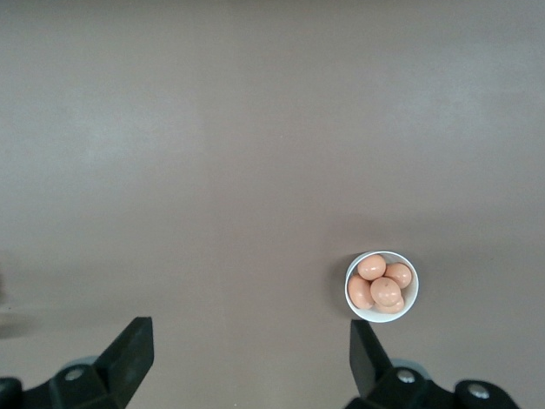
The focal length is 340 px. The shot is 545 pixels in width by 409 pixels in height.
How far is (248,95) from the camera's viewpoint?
53.6 centimetres

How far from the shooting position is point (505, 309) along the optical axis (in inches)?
22.94

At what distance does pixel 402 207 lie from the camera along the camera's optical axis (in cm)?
56.0

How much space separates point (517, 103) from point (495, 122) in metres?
0.045

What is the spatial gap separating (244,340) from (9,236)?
0.435m

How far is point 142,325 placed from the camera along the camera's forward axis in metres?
0.139

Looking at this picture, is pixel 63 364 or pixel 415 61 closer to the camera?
pixel 415 61

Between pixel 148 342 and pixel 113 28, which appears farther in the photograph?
pixel 113 28

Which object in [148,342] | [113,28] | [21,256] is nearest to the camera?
[148,342]

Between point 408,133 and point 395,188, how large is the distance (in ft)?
0.300

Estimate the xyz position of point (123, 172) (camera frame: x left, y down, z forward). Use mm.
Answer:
(243, -52, 551)

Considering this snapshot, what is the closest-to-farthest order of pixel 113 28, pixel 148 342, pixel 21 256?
pixel 148 342 → pixel 113 28 → pixel 21 256

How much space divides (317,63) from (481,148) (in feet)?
1.001

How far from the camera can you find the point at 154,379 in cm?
59.7

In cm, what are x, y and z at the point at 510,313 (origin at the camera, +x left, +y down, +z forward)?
(-42.1, 19.3, 58.4)

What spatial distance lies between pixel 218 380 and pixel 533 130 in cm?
68.5

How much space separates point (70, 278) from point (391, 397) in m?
0.614

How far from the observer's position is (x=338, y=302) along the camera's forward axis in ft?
1.903

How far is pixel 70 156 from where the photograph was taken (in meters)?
0.547

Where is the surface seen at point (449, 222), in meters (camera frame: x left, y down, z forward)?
(-0.300, 0.030, 0.563)

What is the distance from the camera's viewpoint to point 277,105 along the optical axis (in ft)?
1.766

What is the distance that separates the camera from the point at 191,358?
0.592 meters
